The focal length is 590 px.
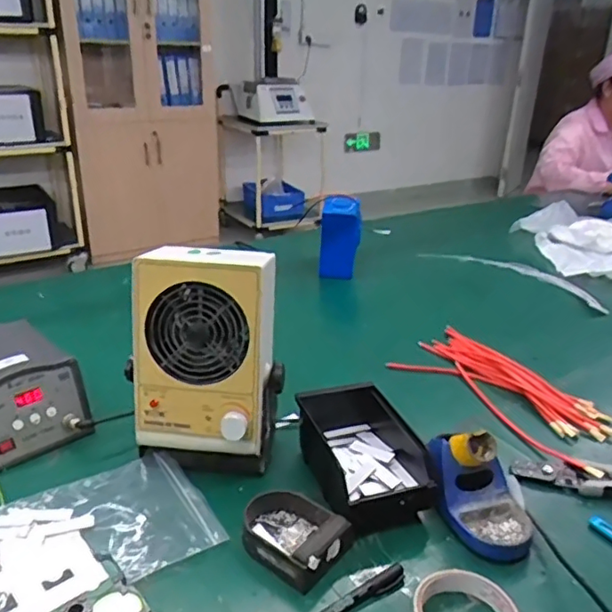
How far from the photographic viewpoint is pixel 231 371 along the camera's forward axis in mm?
632

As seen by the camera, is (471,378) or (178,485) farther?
(471,378)

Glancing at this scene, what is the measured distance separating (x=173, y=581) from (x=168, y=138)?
249.5 centimetres

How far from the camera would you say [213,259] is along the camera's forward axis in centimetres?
65.2

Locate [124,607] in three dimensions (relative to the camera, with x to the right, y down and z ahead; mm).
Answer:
(-111, 184, 359)

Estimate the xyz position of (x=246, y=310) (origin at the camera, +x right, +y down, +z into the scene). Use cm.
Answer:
(-6.1, 0.5, 60.9)

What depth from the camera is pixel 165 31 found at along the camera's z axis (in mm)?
2569

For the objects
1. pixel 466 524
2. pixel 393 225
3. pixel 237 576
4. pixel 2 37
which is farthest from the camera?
pixel 2 37

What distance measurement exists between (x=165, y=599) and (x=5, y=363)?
0.342 meters

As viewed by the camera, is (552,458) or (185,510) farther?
(552,458)

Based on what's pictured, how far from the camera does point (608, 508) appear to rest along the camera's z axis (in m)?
0.644

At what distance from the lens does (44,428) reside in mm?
702

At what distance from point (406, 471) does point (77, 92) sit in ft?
7.768

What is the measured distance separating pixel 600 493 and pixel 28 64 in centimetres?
257.7

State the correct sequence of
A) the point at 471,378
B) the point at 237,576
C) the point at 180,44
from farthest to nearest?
the point at 180,44 → the point at 471,378 → the point at 237,576

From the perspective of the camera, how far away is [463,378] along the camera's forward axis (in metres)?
0.871

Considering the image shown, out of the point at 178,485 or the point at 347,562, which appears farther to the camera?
the point at 178,485

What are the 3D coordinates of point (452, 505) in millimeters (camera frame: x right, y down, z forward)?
(153, 209, 615)

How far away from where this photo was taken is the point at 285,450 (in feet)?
2.348

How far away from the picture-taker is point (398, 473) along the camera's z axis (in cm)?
65.0

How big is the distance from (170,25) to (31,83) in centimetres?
63.3

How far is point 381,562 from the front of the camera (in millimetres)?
576

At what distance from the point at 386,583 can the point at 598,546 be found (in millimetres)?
229
